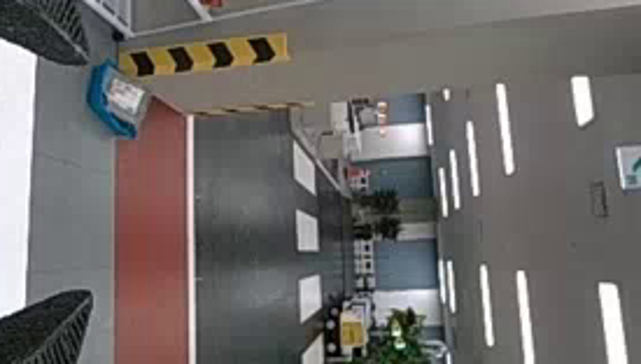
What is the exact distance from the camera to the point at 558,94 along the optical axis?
4493 mm

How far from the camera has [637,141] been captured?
3.168 meters

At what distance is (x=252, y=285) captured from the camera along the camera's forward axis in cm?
443.5

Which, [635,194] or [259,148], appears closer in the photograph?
[635,194]

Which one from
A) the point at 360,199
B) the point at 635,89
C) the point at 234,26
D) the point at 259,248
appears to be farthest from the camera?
the point at 360,199

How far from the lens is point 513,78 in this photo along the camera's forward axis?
2672 millimetres

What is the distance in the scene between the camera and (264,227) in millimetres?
4986

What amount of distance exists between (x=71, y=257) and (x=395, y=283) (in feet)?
42.435

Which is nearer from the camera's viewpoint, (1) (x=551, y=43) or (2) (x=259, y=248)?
(1) (x=551, y=43)

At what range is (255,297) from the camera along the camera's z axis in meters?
4.473

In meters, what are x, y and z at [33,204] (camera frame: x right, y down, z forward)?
(-0.966, 0.075, 1.635)

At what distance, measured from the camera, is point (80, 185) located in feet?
6.294

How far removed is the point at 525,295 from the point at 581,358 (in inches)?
63.19

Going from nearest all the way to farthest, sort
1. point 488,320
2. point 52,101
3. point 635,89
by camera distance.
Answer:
point 52,101, point 635,89, point 488,320

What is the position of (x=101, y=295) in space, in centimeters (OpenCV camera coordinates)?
(-89.9, 46.4, 201.6)

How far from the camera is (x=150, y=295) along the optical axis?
2.462 metres

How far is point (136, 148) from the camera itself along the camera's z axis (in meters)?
2.402

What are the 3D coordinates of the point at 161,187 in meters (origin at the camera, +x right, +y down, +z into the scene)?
(-0.853, 0.031, 2.664)

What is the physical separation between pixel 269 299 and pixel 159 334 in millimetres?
2525

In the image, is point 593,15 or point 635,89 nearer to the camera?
point 593,15

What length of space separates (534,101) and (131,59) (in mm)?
4183

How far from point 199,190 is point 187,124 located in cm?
43.6

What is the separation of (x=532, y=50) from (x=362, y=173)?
12.068 meters
